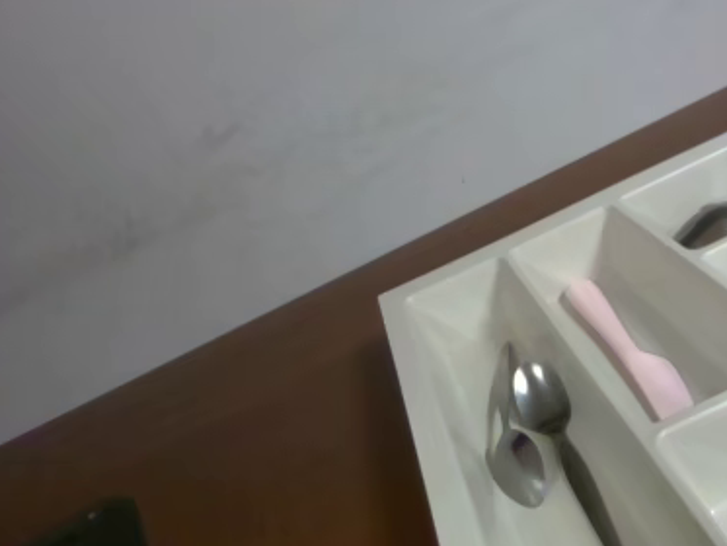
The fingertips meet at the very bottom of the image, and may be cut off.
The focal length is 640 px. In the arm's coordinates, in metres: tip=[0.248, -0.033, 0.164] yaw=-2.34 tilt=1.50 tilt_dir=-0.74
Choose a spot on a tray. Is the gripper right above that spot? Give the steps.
Tray: at (445, 435)
Going straight down, the gripper lands: below the picture
Error right in the picture ≈ -0.048 m
Error up in the picture ≈ 0.160 m
Picture right, in the arm's axes = (cos(yaw), sin(yaw)) = (cos(-2.34), sin(-2.34)) = (-0.696, -0.718)
Picture up, in the arm's axes = (-sin(yaw), cos(yaw)) = (0.718, -0.696)
Move = error right · picture right + error up · picture up = -0.048 · (-0.696, -0.718) + 0.160 · (0.718, -0.696) = (0.148, -0.077) m
Target = tip + move = (0.248, -0.033) + (0.148, -0.077) = (0.396, -0.110) m
Length of the move = √(0.148² + (-0.077)²) = 0.167 m
Lined up (within 0.02 m)? 0.167 ≥ 0.02, so no
